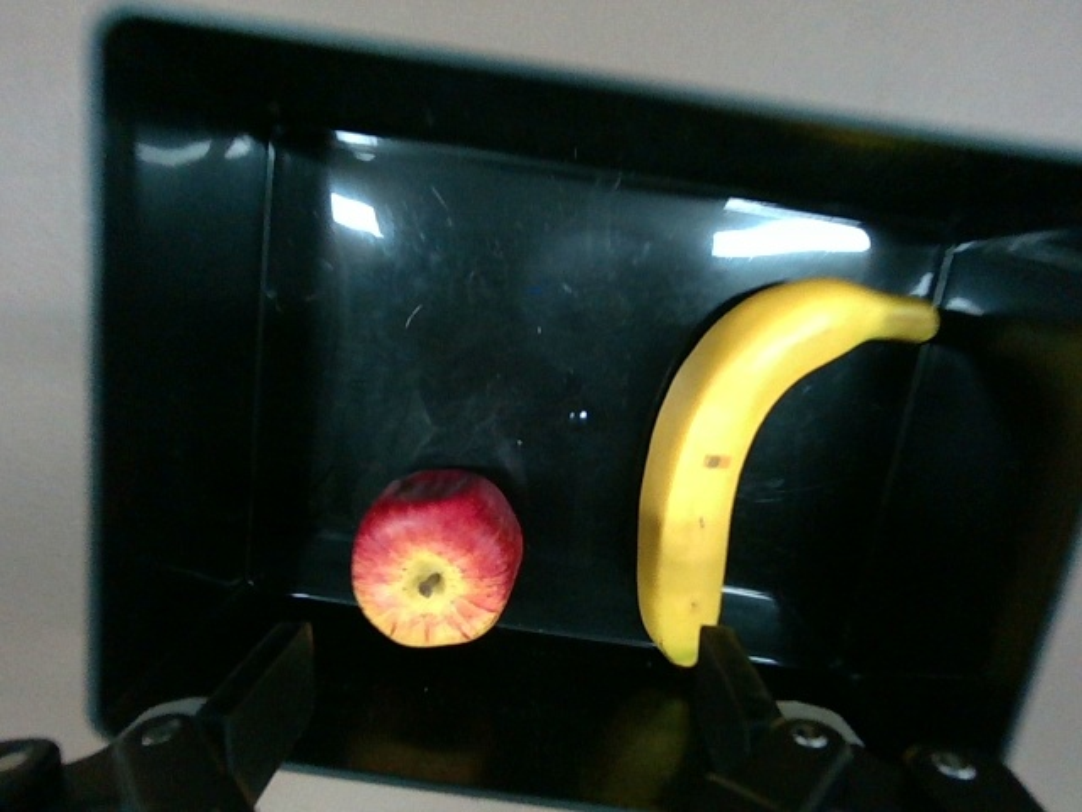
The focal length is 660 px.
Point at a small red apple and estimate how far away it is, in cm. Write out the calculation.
Pixel: (437, 545)
Edge pixels: (352, 558), (521, 558)
Apparent size = 521 − 352 = 169 px
True size ≈ 6.5 cm
Distance = focal length × true size ÷ apparent size = 660 × 6.5 ÷ 169 = 25.4 cm
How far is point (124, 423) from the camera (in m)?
0.215
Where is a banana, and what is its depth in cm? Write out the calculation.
Pixel: (790, 329)
Edge pixels: (638, 582), (855, 284)
Apparent size = √((855 − 638)² + (582 − 284)²) = 369 px
True size ≈ 15.4 cm
Distance = focal length × true size ÷ apparent size = 660 × 15.4 ÷ 369 = 27.5 cm
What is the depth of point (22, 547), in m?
0.322
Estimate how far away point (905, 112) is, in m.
0.272
